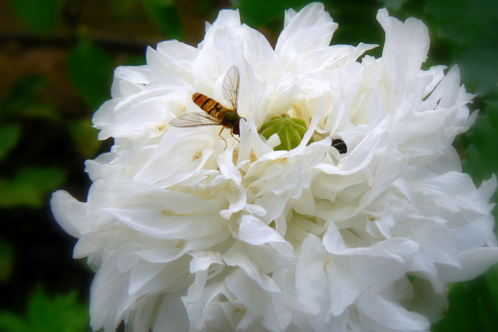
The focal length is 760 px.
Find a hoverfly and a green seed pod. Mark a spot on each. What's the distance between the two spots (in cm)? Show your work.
Hoverfly: at (215, 108), depth: about 13.4 cm
Green seed pod: at (285, 131), depth: about 13.4 cm
Offset in the image plane: about 1.3 cm
Depth offset = 13.4 - 13.4 = 0.0 cm
Total distance = sqrt(offset in the image plane^2 + depth offset^2) = sqrt(1.3^2 + 0.0^2) = 1.3 cm
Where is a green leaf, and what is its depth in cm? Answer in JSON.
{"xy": [90, 72], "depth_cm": 27.9}
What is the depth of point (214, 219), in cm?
12.9
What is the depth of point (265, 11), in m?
0.161
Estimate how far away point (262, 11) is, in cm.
16.1
